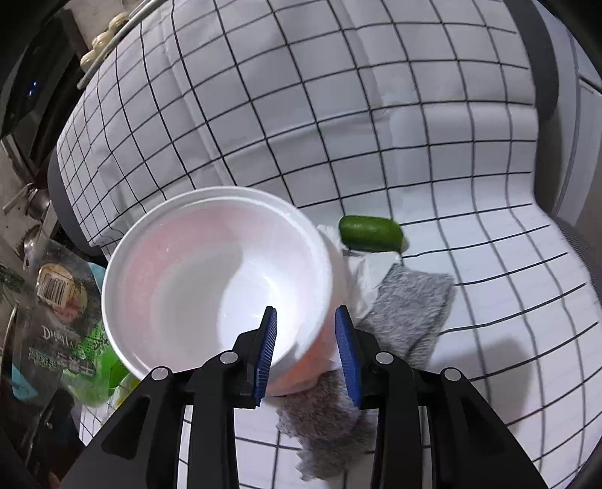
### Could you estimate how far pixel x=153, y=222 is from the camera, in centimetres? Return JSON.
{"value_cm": 14.7}

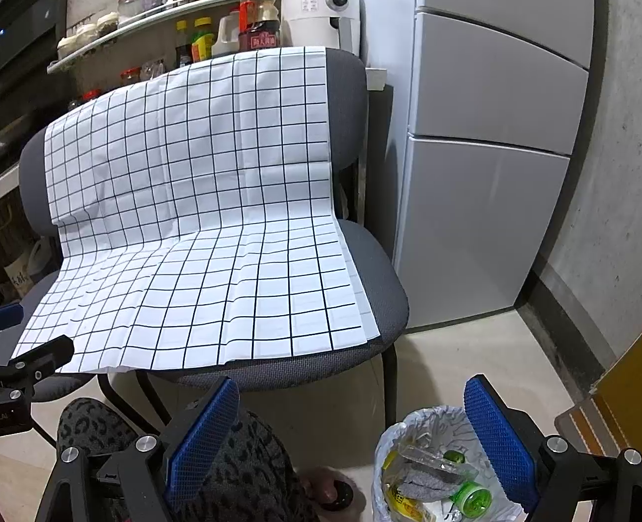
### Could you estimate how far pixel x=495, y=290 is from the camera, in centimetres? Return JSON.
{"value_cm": 91.0}

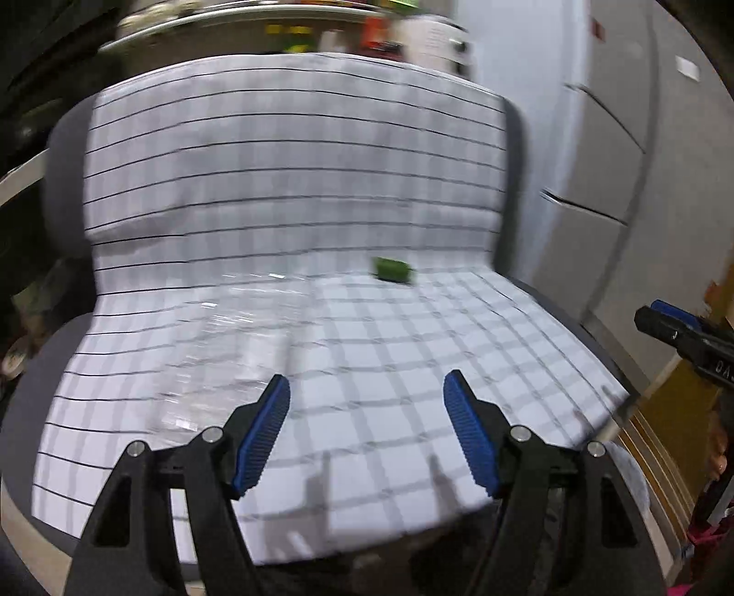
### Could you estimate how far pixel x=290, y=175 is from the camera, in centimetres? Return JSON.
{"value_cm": 34.4}

